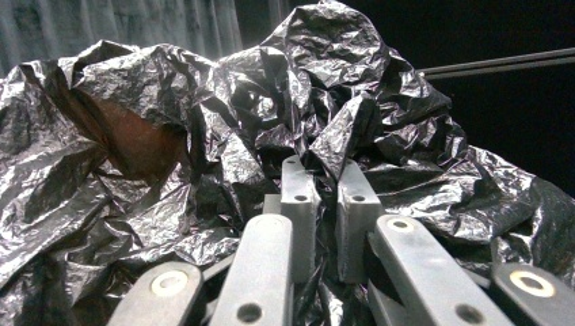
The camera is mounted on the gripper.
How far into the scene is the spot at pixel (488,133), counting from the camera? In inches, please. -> 39.6 inches
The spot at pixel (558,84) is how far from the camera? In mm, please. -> 889 millimeters
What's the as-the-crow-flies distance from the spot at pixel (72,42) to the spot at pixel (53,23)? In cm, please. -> 10.8 centimeters
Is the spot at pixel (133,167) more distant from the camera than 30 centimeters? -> No
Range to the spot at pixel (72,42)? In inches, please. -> 60.8 inches
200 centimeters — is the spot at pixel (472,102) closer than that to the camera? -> Yes
